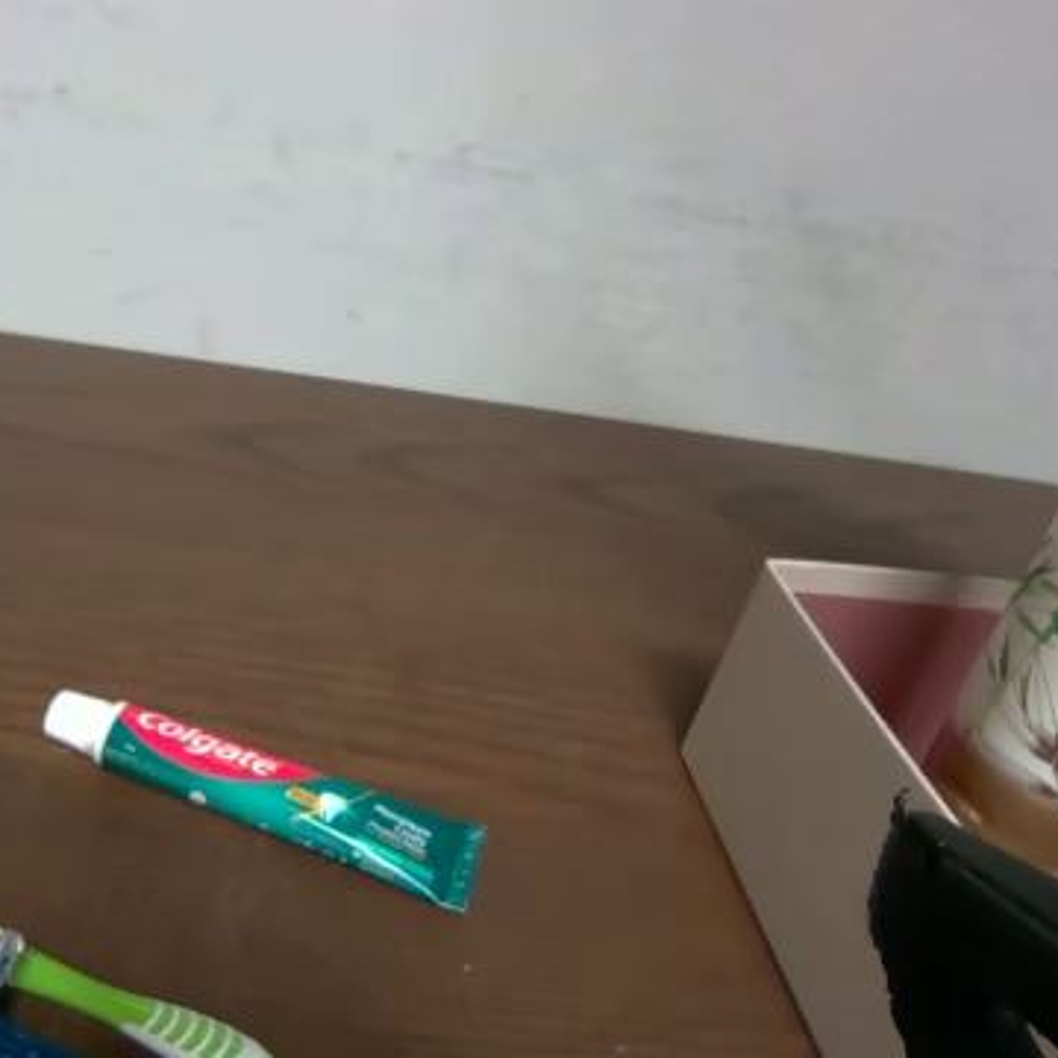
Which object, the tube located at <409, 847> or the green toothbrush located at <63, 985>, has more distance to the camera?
tube
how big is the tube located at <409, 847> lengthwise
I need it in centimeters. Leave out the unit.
14.6
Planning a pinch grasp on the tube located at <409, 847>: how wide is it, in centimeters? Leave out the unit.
2.2
